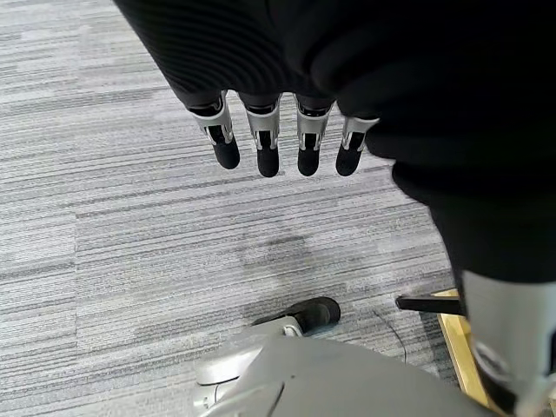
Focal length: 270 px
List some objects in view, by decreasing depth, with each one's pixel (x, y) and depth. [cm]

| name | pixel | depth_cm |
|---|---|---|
| yellow wooden frame | [456, 330] | 47.5 |
| black metal leg | [448, 305] | 42.0 |

